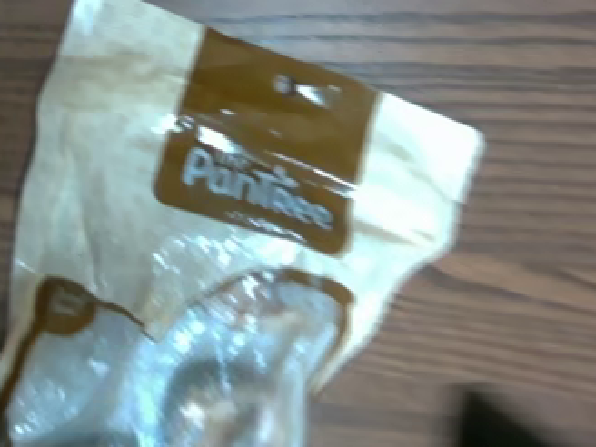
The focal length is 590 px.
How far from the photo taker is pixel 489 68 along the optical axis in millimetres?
237

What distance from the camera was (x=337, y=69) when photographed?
22.0 centimetres

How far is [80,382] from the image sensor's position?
0.654 ft

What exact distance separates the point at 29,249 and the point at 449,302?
0.17 metres

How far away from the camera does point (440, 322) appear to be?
10.15 inches

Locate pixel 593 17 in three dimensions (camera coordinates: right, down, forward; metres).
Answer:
(0.113, -0.080, 0.244)

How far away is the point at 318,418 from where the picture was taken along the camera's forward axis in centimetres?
25.3

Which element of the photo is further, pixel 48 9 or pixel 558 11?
pixel 558 11

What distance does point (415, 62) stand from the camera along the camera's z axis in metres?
0.23

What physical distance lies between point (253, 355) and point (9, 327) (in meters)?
0.09

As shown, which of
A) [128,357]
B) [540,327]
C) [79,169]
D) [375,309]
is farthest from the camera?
[540,327]

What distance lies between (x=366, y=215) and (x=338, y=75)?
0.05 metres

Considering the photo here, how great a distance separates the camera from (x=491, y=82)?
23.8 centimetres

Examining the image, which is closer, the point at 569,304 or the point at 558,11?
the point at 558,11

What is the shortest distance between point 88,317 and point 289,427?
0.09m

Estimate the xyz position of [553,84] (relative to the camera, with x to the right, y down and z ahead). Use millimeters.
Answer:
(99, -55, 246)

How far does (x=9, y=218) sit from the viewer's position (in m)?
0.20

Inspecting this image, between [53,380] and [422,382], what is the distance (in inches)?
5.99

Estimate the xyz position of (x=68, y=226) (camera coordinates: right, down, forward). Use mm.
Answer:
(-76, 1, 188)

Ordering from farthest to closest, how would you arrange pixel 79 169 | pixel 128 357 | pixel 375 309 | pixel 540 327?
pixel 540 327 > pixel 375 309 > pixel 128 357 > pixel 79 169

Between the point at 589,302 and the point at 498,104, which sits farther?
the point at 589,302

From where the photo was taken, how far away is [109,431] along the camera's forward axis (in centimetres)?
20.2

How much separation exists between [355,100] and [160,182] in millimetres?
79
